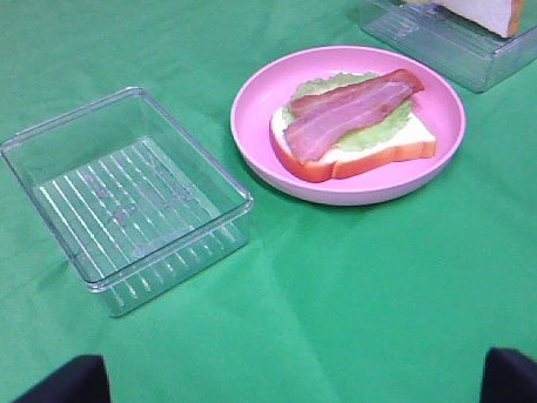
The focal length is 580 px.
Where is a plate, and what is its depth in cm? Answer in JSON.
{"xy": [267, 89], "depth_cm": 57.3}
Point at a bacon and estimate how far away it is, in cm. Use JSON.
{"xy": [361, 107], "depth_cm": 53.1}
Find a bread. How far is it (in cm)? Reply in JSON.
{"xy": [491, 6], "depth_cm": 64.0}
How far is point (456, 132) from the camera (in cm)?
50.9
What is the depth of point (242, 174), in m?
0.522
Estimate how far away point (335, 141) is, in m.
0.507
